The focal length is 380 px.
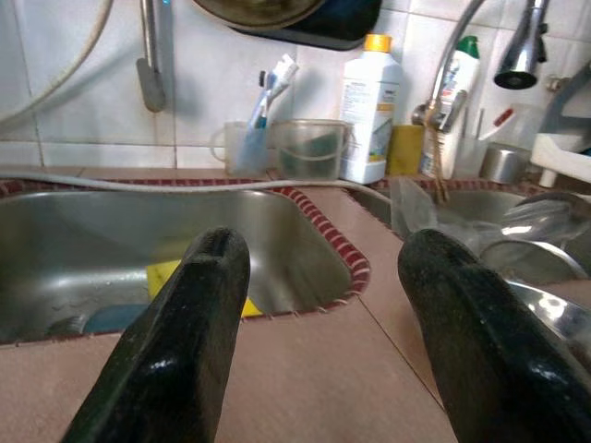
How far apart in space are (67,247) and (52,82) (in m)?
0.227

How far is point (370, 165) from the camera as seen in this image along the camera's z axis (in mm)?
598

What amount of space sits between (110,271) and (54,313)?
0.086 meters

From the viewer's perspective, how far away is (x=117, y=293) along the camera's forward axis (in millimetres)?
524

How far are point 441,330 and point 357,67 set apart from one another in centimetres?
55.0

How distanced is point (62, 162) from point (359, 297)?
19.42 inches

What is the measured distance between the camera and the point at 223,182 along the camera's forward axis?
56.7cm

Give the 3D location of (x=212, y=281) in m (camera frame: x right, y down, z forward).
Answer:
(-0.017, 0.012, 0.072)

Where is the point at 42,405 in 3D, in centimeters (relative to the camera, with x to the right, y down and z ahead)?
(-12.8, 9.2, 18.4)

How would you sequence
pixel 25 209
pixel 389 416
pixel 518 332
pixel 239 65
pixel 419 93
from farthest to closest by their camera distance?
pixel 419 93 → pixel 239 65 → pixel 25 209 → pixel 389 416 → pixel 518 332

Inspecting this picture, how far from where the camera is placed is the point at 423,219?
626 mm

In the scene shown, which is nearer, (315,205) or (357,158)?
(315,205)

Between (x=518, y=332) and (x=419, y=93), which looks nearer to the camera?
(x=518, y=332)

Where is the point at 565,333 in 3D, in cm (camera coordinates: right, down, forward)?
(18.7, 8.0, 26.0)

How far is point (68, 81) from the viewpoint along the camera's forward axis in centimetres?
51.4

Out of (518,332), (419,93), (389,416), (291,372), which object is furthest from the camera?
(419,93)

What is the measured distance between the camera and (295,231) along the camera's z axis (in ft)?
1.691

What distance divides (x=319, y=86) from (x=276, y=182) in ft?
0.629

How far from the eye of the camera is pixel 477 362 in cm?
6.4

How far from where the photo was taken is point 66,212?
497mm

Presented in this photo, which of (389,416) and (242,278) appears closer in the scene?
(242,278)

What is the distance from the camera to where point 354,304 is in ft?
0.956

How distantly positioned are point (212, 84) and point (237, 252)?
21.16 inches
